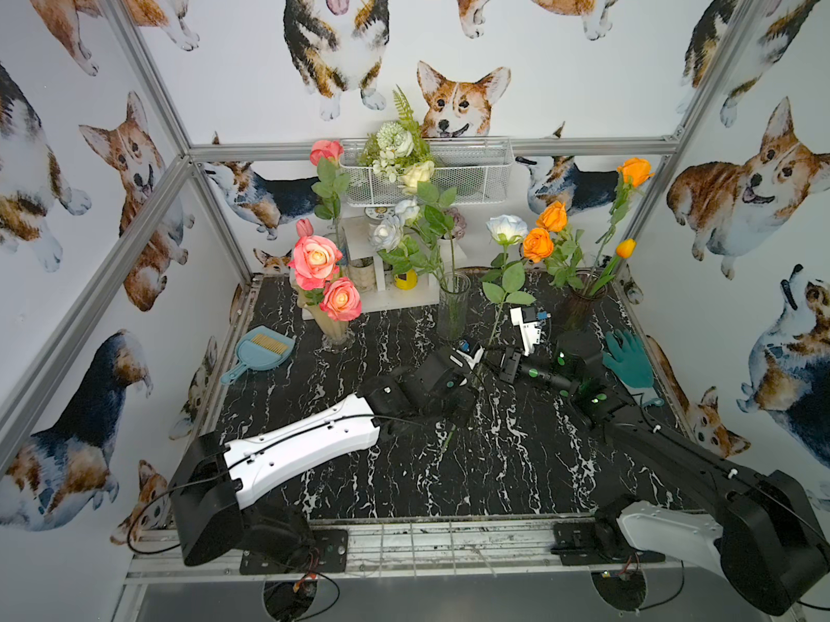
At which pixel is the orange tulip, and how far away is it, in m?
(626, 248), 0.857 m
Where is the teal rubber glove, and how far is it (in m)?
(626, 347), 1.037 m
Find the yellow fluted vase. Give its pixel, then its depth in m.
(337, 338), 1.040 m
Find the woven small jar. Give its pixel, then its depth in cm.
(362, 271), 113.6 cm
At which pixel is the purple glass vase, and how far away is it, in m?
(580, 300), 0.918 m
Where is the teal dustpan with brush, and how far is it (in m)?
(261, 348), 1.046 m
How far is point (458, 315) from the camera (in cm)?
100.5
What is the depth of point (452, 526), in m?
0.787
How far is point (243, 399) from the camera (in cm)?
97.3
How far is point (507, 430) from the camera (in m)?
0.913
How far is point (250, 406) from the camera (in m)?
0.959
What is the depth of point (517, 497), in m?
0.819
